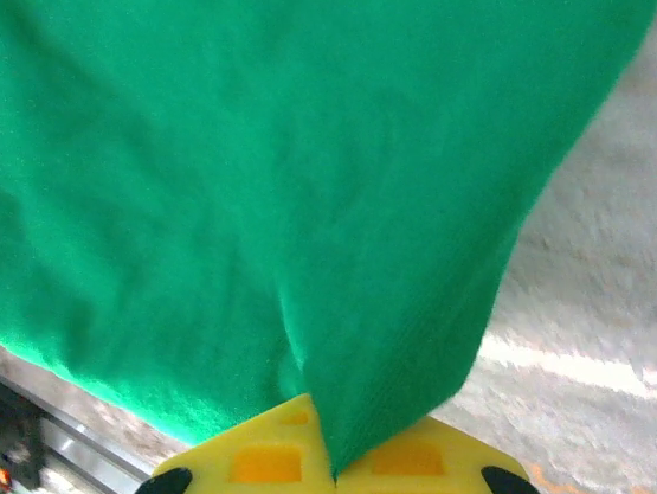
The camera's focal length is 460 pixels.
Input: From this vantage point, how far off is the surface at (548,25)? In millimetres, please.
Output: About 116 millimetres
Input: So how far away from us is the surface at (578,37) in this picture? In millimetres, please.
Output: About 113 millimetres
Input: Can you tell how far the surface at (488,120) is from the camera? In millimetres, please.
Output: About 123 millimetres
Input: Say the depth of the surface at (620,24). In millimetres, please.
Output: About 109 millimetres
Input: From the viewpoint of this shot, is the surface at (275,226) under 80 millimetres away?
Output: No
